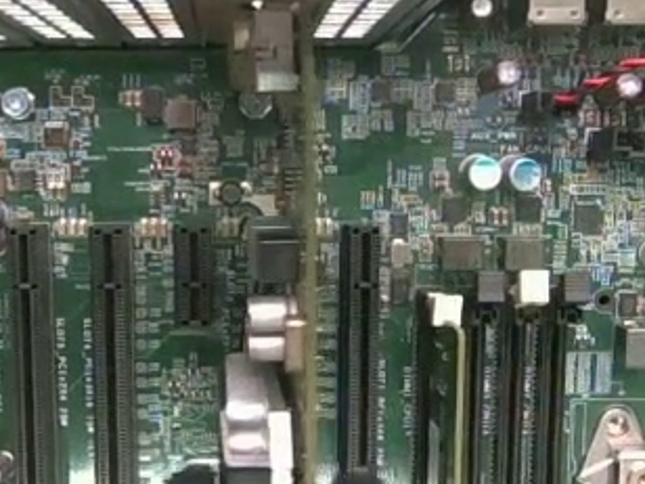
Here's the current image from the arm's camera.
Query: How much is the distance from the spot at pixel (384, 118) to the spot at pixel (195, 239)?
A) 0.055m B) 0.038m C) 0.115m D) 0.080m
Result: A
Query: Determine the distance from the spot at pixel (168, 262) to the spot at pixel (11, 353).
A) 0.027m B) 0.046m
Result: B
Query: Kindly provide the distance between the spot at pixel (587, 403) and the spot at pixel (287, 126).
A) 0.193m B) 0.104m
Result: B
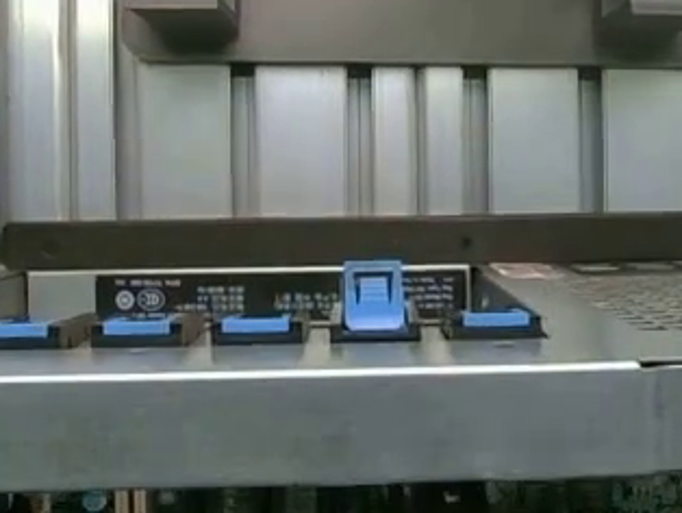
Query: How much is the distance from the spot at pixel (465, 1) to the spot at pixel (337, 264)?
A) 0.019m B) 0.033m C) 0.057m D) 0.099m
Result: D
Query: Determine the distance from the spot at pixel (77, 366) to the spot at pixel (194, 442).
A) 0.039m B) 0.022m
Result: B
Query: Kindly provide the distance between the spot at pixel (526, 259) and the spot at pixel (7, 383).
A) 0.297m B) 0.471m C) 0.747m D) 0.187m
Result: D
